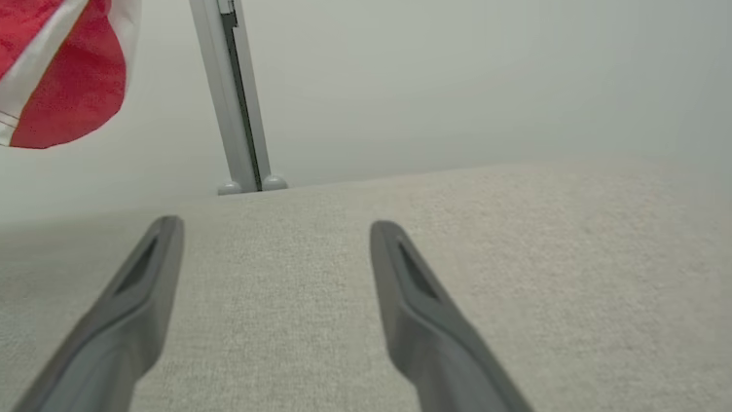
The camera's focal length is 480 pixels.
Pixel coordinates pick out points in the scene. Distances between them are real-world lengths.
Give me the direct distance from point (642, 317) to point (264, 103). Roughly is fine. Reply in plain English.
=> About 0.52 m, straight-line.
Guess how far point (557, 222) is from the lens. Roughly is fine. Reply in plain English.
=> Roughly 0.35 m from the viewpoint.
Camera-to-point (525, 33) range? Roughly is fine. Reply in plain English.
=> Approximately 0.64 m.
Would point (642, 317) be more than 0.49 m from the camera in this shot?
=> no
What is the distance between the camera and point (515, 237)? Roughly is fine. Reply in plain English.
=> 0.33 m.
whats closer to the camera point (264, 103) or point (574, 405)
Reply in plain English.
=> Point (574, 405) is nearer.
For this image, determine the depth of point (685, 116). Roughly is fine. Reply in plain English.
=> 0.71 m, roughly.
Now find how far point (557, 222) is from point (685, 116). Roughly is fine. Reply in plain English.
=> Looks like 0.49 m.
